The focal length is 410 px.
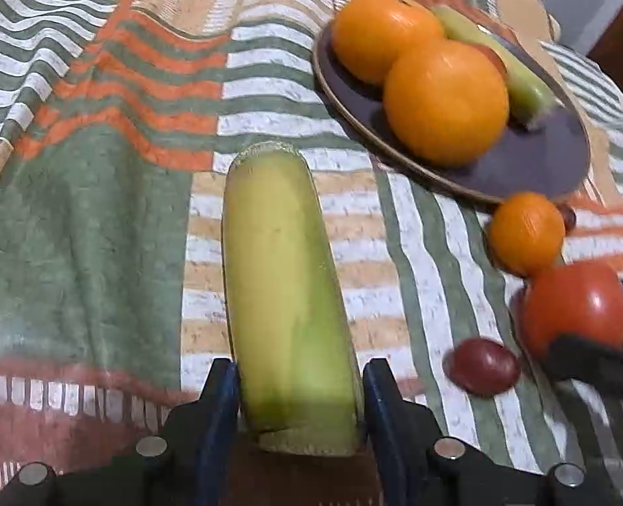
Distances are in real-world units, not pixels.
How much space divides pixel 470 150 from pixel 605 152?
0.590 feet

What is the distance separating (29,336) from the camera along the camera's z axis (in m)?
0.105

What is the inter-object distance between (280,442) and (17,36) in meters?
0.274

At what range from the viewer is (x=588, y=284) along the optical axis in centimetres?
13.3

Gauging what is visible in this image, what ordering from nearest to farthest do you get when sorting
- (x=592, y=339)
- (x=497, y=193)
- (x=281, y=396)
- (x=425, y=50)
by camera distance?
(x=281, y=396) → (x=592, y=339) → (x=425, y=50) → (x=497, y=193)

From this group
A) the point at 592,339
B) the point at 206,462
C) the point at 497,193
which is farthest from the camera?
the point at 497,193

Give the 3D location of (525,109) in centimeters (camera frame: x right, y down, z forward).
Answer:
(13.7, -9.2, 22.4)

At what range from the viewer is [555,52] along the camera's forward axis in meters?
0.330

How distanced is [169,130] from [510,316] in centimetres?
17.9

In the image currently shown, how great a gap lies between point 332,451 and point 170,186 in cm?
12.5

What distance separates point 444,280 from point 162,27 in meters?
0.218

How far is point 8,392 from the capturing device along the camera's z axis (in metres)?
0.097

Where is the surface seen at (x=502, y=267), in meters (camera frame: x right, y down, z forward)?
(0.088, 0.006, 0.173)

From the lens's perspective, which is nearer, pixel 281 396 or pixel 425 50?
pixel 281 396

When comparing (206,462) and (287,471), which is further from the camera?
(287,471)

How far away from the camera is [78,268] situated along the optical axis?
0.118 m

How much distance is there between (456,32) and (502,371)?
0.732 feet

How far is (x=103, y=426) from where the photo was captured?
3.87 inches

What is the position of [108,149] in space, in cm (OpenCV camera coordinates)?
(-8.2, -4.2, 14.7)

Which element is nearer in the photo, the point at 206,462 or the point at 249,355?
the point at 206,462

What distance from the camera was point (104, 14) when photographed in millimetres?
232

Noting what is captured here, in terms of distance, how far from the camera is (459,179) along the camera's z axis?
0.638 ft

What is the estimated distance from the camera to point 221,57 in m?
0.215
